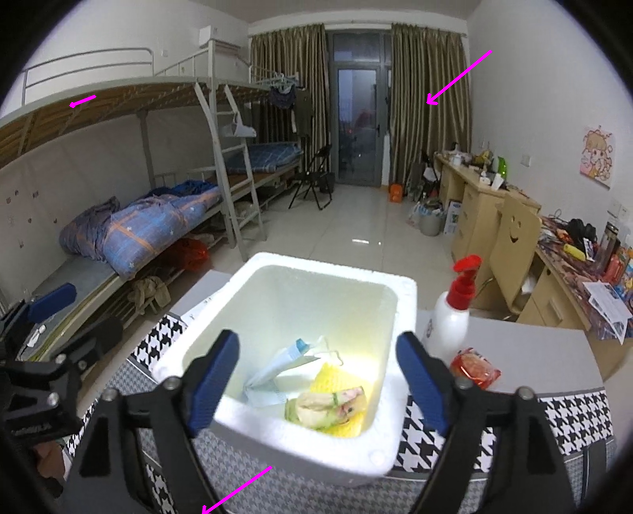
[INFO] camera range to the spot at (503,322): 0.36 m
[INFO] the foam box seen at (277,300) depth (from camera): 0.27 m
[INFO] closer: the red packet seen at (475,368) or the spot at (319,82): The red packet seen at (475,368)
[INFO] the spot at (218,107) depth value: 2.68 m
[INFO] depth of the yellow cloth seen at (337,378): 0.24 m
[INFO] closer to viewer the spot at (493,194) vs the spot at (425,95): The spot at (493,194)
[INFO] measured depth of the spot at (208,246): 1.94 m
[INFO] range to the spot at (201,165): 2.65 m
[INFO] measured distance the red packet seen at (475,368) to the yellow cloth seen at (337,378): 0.21 m
